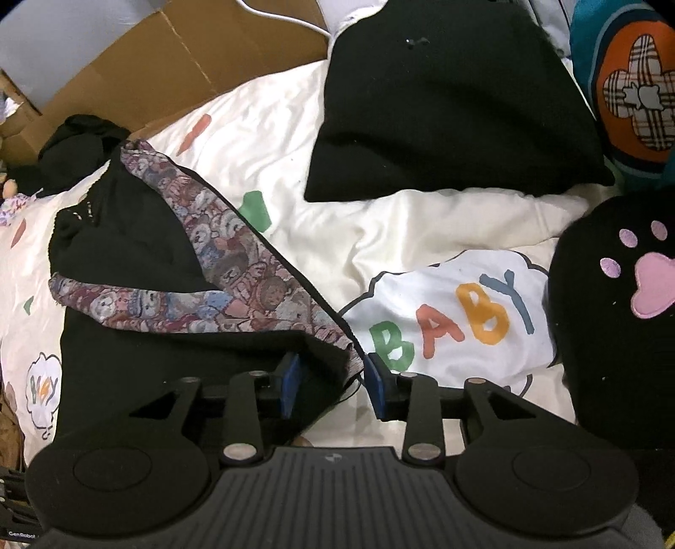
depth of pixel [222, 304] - 236 mm
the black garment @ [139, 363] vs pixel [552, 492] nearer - Pixel [552, 492]
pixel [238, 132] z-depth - 357 mm
